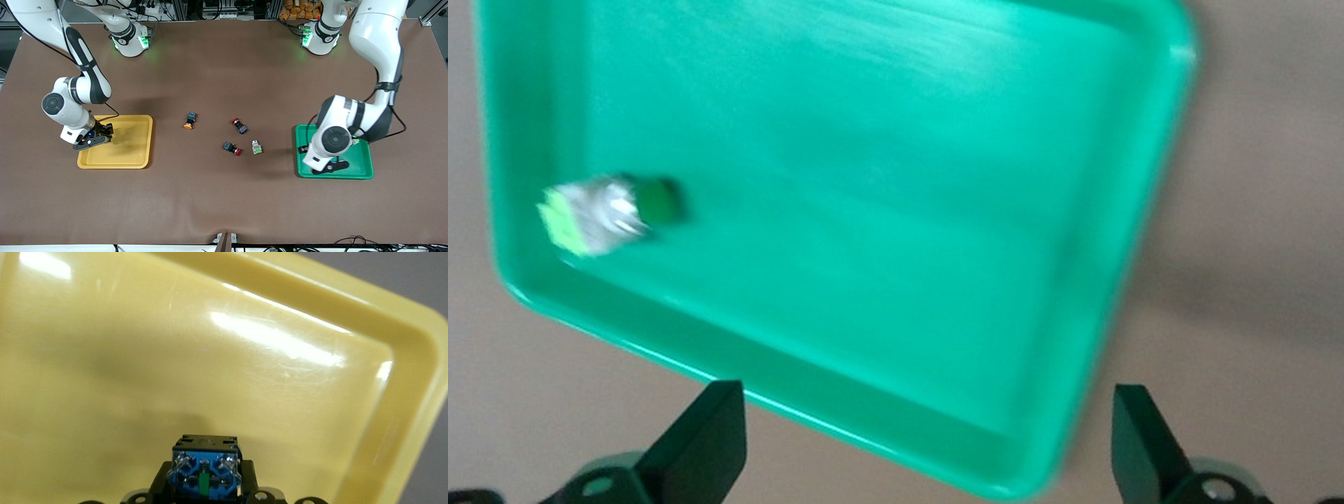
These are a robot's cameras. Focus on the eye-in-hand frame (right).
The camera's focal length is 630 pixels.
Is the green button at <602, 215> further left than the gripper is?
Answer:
Yes.
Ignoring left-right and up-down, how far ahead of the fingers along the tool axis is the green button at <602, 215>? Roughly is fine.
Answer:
Around 6 in.
